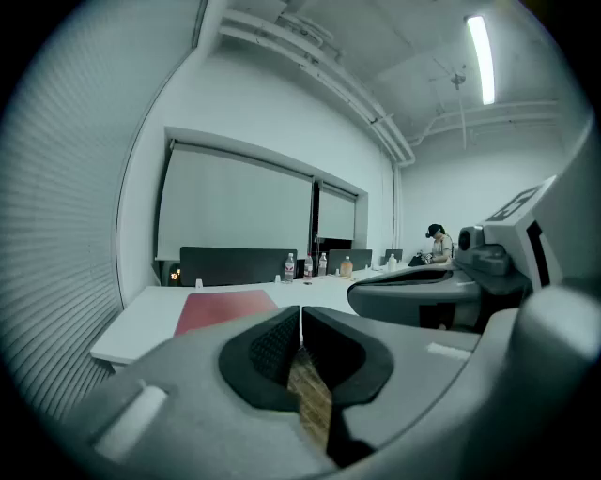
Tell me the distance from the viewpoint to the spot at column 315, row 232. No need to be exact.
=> Roughly 1.6 metres.
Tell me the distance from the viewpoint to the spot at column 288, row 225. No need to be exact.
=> Roughly 1.3 metres.
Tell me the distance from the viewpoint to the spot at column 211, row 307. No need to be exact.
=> Roughly 0.6 metres.
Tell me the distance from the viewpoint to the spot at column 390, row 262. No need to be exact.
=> Roughly 1.5 metres.
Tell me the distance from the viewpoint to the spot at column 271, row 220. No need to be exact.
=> Roughly 1.2 metres.
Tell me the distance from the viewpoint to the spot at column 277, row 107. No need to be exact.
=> Roughly 1.0 metres.
